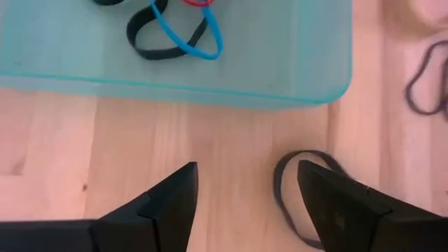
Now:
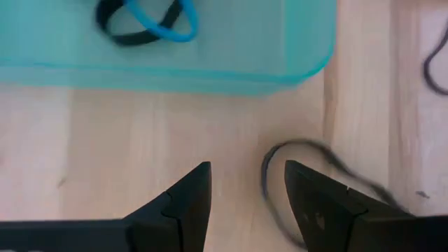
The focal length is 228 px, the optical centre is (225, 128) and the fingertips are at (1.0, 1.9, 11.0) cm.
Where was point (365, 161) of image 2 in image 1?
[360, 169]
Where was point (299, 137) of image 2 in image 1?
[307, 149]
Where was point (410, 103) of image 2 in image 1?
[395, 121]
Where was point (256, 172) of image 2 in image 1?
[269, 178]
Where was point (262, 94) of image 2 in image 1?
[276, 111]
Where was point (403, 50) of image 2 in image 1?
[390, 77]
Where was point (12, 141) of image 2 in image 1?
[38, 144]
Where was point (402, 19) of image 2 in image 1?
[390, 51]
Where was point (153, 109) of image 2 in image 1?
[176, 118]
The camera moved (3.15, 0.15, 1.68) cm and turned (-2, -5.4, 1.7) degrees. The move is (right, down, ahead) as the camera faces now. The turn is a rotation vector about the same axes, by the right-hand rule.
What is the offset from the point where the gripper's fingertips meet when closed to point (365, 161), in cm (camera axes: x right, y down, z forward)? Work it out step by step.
In image 1: (360, 169)
Lens distortion: small
Without the rotation = (360, 169) rotated by (2, 5.4, -1.7) degrees = (391, 159)
Disparity in x = 391 - 365 = 26 px
Pixels from centre = 391 - 225 = 166 px
Depth = (focal length × move right - pixels from centre × move ahead) / disparity = (228 × 3.15 - 166 × 1.68) / 26 = (718.2 - 278.88) / 26 = 439.32 / 26 = 16.9 cm
Right of the camera = (x - centre x) × depth / focal length = (365 - 225) × 16.9 / 228 = 10.4 cm
Down from the camera = (y - centre y) × depth / focal length = (161 - 128) × 16.9 / 228 = 2.4 cm
From the fingertips = (right, down, depth) - fingertips = (10.4, 2.4, 16.9) - (1.0, 1.9, 11.0) = (9.4, 0.5, 5.9) cm
Between the fingers? no
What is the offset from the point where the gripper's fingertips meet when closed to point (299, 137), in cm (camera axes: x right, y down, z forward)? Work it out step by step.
In image 1: (307, 149)
Lens distortion: small
Without the rotation = (307, 149) rotated by (2, 5.4, -1.7) degrees = (332, 139)
Disparity in x = 332 - 299 = 33 px
Pixels from centre = 332 - 225 = 107 px
Depth = (focal length × move right - pixels from centre × move ahead) / disparity = (228 × 3.15 - 107 × 1.68) / 33 = (718.2 - 179.76) / 33 = 538.44 / 33 = 16.3 cm
Right of the camera = (x - centre x) × depth / focal length = (299 - 225) × 16.3 / 228 = 5.3 cm
Down from the camera = (y - centre y) × depth / focal length = (137 - 128) × 16.3 / 228 = 0.6 cm
From the fingertips = (right, down, depth) - fingertips = (5.3, 0.6, 16.3) - (1.0, 1.9, 11.0) = (4.3, -1.3, 5.3) cm
Between the fingers? no
